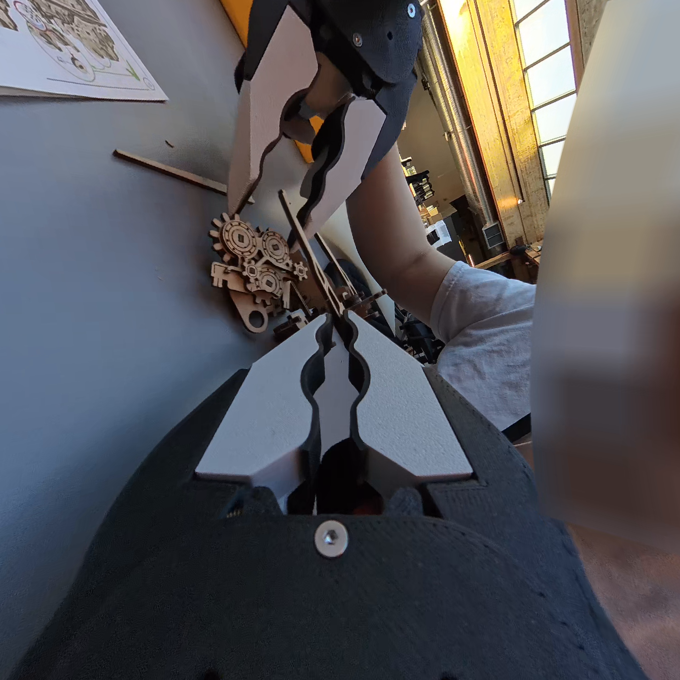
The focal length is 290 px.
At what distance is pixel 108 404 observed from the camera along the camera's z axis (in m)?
0.094

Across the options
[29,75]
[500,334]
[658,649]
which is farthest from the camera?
[500,334]

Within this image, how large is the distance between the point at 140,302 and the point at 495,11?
7.802 meters

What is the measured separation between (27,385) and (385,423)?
100mm

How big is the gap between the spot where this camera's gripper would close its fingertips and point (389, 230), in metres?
0.259

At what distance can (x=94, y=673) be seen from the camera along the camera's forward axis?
1.47 inches

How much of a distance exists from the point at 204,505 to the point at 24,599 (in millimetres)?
53

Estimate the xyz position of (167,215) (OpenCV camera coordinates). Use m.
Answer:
(-0.088, -0.064, 0.146)

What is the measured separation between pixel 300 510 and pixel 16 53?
22.4cm

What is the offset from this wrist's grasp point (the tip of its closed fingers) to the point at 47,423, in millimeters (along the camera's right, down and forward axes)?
(-82, 38, -73)

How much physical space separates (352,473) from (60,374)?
0.162m

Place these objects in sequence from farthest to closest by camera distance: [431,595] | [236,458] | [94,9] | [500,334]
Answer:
[500,334] → [94,9] → [236,458] → [431,595]

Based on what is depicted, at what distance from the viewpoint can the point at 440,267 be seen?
407mm

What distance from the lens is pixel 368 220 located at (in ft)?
1.187

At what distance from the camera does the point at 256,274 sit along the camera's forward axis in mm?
154

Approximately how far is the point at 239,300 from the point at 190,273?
1.06 inches

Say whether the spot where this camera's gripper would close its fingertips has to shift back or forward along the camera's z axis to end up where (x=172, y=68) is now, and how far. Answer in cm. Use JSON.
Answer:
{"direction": "forward", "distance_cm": 4.4}

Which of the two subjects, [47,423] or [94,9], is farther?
[94,9]

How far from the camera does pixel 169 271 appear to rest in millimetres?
135

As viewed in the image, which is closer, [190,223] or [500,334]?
[190,223]

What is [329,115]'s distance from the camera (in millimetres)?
177

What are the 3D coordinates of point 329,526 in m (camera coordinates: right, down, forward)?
(-0.002, 0.034, 0.052)

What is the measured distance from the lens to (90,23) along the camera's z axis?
0.146m

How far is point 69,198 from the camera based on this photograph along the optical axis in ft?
0.350

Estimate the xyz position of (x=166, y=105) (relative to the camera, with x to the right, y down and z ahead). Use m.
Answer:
(-0.108, -0.146, 0.177)

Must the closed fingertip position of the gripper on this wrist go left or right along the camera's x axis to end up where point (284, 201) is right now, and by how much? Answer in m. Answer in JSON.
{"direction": "left", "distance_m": 0.032}

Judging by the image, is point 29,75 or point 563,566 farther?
point 29,75
